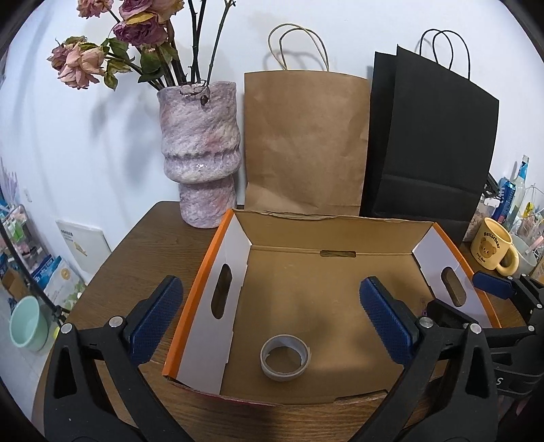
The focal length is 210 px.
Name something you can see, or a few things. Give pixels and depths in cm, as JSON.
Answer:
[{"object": "pink vase", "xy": [201, 153], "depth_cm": 26.8}, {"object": "black paper bag", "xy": [428, 150], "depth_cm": 23.8}, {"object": "white tape roll", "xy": [285, 356], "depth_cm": 17.4}, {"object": "open cardboard box", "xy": [211, 272], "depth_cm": 19.4}, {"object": "brown paper bag", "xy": [306, 143], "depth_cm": 30.4}]

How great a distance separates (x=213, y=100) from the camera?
0.792ft

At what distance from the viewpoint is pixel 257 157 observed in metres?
0.341

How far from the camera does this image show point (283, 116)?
29.7 cm

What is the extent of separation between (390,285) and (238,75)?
1.370 feet

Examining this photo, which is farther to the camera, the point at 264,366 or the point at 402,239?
the point at 402,239

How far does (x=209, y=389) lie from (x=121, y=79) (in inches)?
22.27

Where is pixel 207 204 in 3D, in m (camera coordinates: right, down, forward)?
(-0.103, -0.018, 0.330)

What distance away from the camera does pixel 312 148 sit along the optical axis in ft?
1.001

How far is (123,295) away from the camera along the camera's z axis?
0.219 meters

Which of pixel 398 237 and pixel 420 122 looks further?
pixel 398 237

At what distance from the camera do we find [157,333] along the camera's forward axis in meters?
0.069

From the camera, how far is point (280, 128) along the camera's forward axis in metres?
0.307

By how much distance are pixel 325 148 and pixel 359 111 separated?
83mm

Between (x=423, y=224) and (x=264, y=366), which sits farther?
(x=423, y=224)

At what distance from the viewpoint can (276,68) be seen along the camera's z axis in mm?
298

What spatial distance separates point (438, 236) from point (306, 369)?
0.880 feet

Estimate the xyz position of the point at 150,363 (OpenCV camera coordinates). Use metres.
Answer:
(-0.125, 0.156, 0.151)
